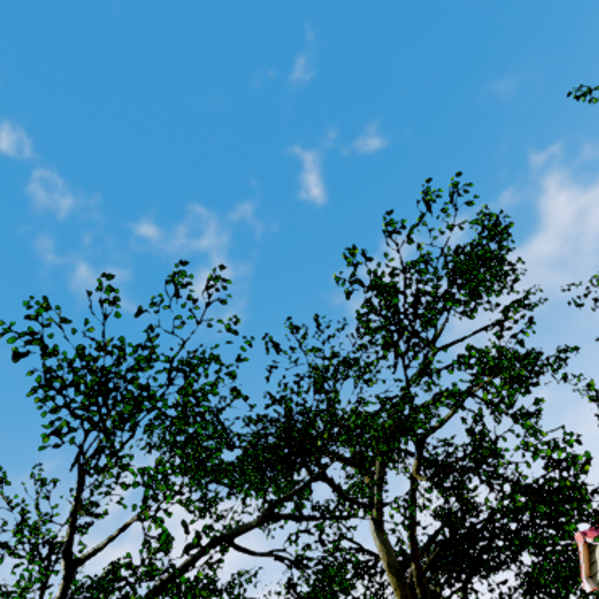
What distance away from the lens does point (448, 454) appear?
3113cm

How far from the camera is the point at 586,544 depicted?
16627 mm

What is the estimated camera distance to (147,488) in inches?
269

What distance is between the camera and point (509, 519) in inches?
912

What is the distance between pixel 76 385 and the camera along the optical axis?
691cm

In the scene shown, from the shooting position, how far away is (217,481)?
26.3 m

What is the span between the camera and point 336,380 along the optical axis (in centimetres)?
2522

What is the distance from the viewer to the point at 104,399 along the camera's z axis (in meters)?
7.74
